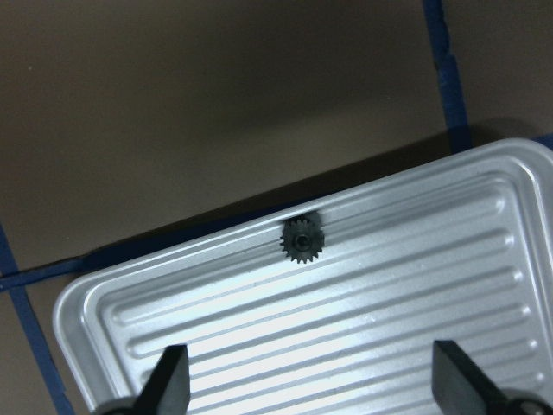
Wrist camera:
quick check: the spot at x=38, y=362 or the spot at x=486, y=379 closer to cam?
the spot at x=486, y=379

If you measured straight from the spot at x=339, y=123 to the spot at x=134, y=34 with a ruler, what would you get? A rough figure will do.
0.11 m

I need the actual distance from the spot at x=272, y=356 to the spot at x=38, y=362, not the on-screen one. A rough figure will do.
0.13 m

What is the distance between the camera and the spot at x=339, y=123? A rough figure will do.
0.19 m

